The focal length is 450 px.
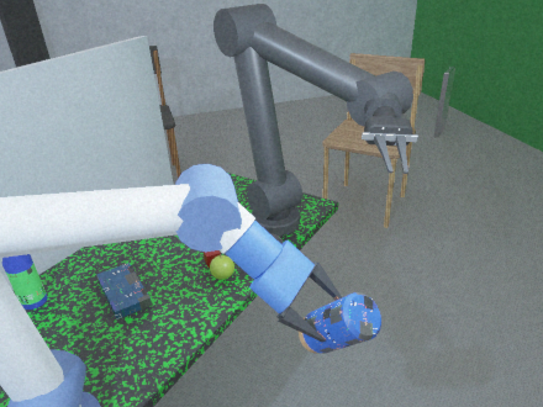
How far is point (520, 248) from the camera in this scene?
2.38 meters

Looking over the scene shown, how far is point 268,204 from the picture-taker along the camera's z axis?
3.931ft

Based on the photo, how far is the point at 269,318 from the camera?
2.01 metres

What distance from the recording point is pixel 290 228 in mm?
1257

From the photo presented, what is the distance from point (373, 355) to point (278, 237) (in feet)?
2.92

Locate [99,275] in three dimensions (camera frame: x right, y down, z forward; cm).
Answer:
(-41.8, 17.6, 110.3)

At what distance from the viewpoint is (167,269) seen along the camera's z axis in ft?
3.78

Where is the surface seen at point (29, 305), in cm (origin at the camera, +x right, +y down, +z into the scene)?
(-55.4, 23.3, 103.8)

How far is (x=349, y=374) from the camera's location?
5.689 feet

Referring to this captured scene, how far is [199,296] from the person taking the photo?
105.9cm

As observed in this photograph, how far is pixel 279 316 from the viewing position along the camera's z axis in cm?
70.7

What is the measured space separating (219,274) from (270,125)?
0.40 metres

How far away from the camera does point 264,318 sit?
6.594ft

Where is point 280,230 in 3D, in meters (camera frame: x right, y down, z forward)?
(0.026, 0.074, 1.245)
